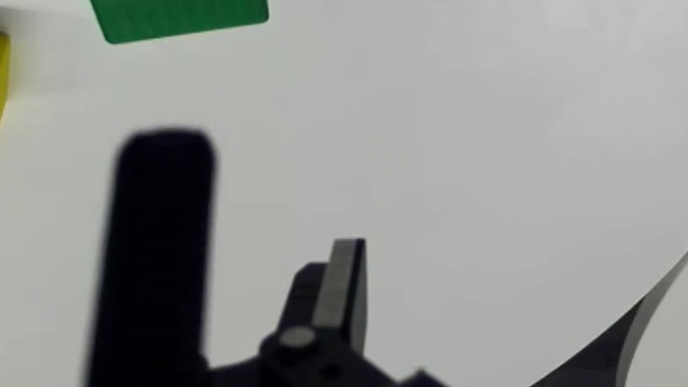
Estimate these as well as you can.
In the comparison between the spot at column 337, row 140 and the spot at column 127, row 53, the closer to the camera is the spot at column 127, row 53.
The spot at column 227, row 170 has a depth from the camera of 53 cm.
Of the spot at column 535, row 42 and the spot at column 442, row 286, nearest the camera position is the spot at column 535, row 42.
The distance separating the spot at column 442, row 286 and the spot at column 337, row 140 is roughly 21 cm.
